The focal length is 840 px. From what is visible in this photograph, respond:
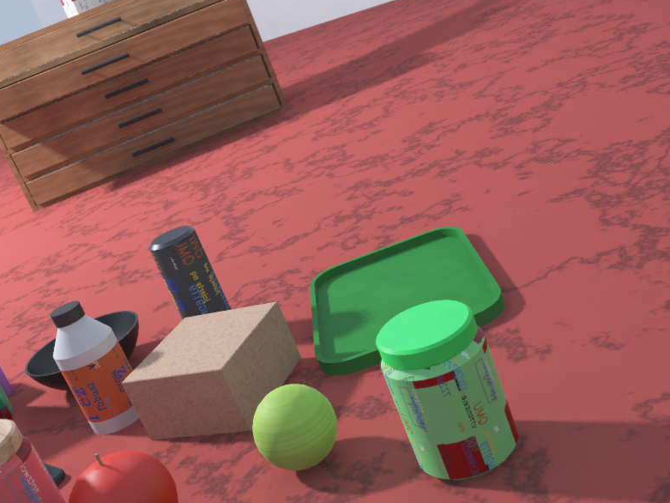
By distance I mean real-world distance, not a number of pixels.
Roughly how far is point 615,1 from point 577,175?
3.687 feet

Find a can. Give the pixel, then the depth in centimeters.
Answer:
(188,272), 88.8 centimeters

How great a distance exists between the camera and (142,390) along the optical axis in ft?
2.473

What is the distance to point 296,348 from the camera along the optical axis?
2.689 feet

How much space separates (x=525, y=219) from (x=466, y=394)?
44.6 centimetres

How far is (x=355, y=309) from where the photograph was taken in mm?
878

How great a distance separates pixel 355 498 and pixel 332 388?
0.167 metres

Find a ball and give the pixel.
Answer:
(294,427)

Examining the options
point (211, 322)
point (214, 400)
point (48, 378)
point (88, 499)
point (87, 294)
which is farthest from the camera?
point (87, 294)

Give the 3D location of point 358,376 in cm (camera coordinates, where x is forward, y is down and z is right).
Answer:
(74.9, 11.2, 2.1)

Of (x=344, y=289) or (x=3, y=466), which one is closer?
(x=3, y=466)

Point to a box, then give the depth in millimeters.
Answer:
[213, 372], 713 millimeters

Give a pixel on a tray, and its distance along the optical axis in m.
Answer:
(393, 289), 0.889 m

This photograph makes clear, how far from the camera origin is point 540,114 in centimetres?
131.0

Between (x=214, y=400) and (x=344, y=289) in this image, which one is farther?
(x=344, y=289)

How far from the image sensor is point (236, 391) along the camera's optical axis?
72.0cm

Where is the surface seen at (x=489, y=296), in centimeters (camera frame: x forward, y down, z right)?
(79.3, 4.3, 14.6)

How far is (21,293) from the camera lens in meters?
1.463

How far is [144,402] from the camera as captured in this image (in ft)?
2.494

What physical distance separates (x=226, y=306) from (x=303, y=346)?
0.393 feet

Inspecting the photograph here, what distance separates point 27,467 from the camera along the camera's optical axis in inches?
23.86
